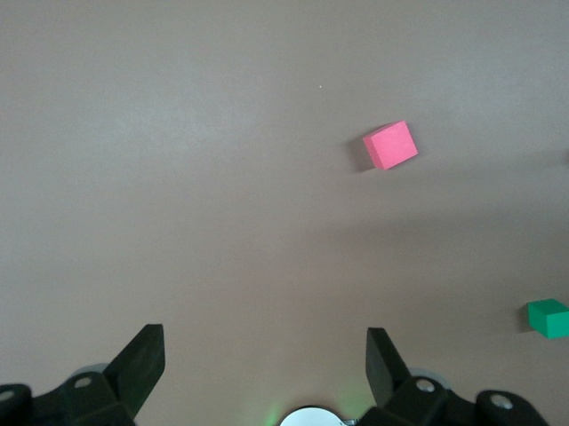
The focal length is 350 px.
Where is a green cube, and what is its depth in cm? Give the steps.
Pixel: (548, 314)
Endpoints: (547, 299), (550, 338)
Size in the image = sqrt((550 - 547)^2 + (338 - 299)^2) = 39 px
Real size: about 7.3 cm
Depth = focal length * real size / size in the image = 350 * 7.3 / 39 = 65.5 cm
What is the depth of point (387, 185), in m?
0.62
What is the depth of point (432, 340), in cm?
68.2
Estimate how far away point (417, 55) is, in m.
0.58
